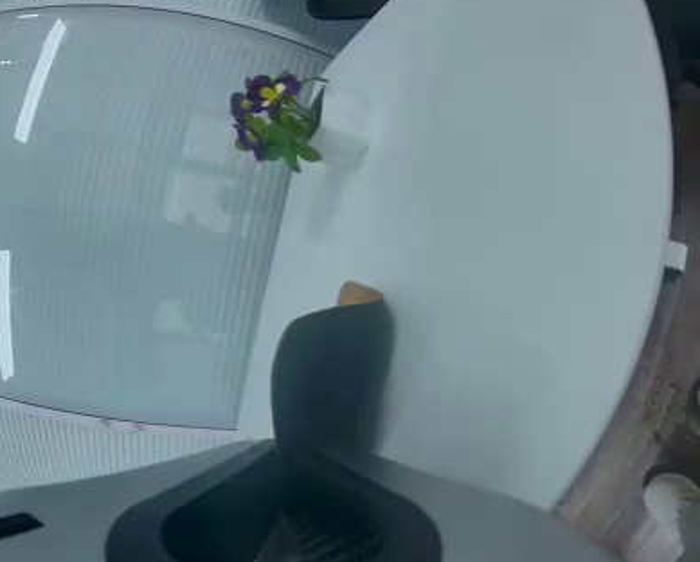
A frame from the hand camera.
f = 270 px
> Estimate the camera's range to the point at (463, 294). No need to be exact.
about 7 in
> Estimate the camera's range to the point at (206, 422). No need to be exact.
about 24 in
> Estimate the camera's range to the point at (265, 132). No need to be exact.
about 10 in
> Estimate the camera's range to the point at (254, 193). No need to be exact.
about 23 in
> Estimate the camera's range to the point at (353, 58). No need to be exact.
about 15 in
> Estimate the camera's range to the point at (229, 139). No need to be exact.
about 21 in
